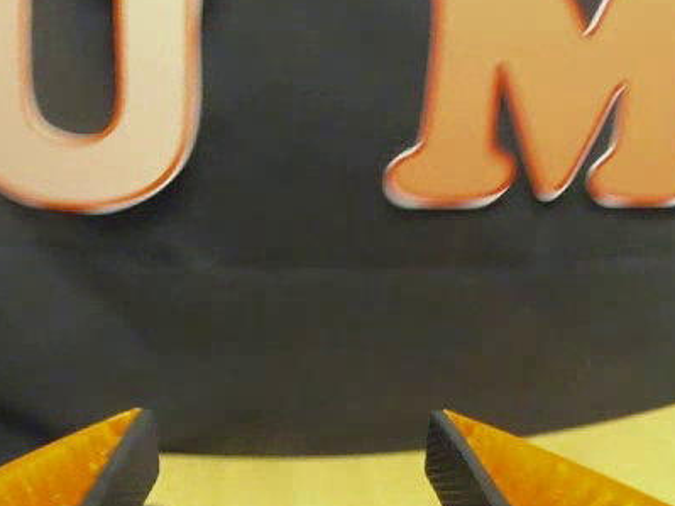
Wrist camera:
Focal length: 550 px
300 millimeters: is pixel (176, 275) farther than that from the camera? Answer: yes
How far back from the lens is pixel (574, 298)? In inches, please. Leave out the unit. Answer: 23.3
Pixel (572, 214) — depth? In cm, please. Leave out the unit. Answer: 54.6
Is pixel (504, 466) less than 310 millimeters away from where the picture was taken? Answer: yes
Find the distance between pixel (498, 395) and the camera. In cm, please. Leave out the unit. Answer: 64.7
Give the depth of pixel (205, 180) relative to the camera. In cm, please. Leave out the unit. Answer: 50.1
